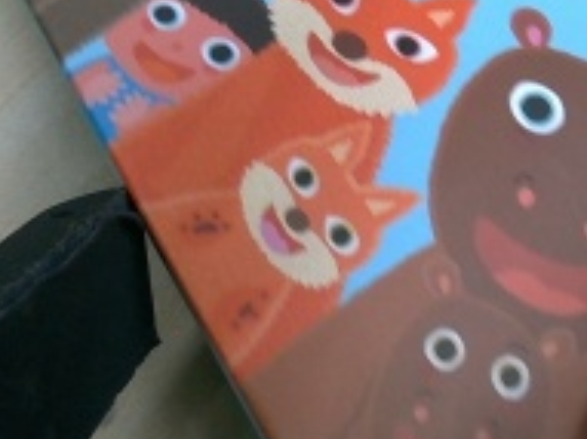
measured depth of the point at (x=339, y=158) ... 9cm.
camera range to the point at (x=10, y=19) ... 13cm.
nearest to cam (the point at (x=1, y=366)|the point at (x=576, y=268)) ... The point at (x=1, y=366).
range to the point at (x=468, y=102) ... 9cm.
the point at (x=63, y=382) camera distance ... 7cm.
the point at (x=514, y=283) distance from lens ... 8cm.
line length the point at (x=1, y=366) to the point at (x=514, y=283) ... 6cm.
